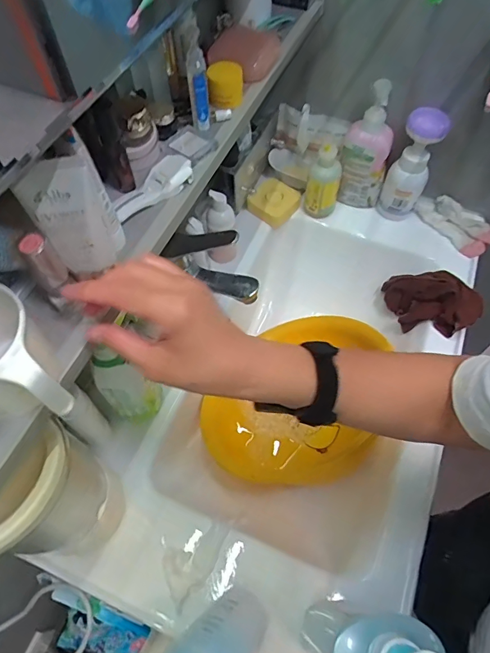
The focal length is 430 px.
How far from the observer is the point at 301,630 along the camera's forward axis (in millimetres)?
491

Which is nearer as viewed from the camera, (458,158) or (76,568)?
(76,568)

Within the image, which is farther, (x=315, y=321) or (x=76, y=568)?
(x=315, y=321)

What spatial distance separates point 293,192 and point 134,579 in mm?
678

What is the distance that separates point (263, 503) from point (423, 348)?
372 millimetres

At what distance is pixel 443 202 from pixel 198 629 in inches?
31.40

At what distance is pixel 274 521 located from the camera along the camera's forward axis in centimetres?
60.9

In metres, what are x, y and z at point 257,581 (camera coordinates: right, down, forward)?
(0.015, 0.311, 0.524)

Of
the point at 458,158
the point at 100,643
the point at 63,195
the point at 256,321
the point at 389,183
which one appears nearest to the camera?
the point at 63,195

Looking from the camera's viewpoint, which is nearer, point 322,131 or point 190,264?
point 190,264

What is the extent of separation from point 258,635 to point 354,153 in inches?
28.13

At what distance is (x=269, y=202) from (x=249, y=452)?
1.495 feet

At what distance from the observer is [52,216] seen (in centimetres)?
29.6

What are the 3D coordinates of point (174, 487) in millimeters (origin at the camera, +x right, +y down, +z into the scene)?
(-98, 224, 597)

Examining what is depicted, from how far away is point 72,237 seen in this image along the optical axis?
31.3 cm

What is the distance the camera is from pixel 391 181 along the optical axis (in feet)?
2.636

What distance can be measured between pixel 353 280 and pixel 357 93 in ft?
1.196

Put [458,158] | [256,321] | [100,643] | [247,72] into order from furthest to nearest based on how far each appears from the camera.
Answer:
[256,321] → [458,158] → [100,643] → [247,72]

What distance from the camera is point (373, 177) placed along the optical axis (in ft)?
2.577

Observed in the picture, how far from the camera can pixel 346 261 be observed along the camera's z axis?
83.0cm

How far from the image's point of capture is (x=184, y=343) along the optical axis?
301 mm

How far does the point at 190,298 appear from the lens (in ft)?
0.988

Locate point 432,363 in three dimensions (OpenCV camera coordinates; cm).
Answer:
(17.0, 3.3, 38.9)
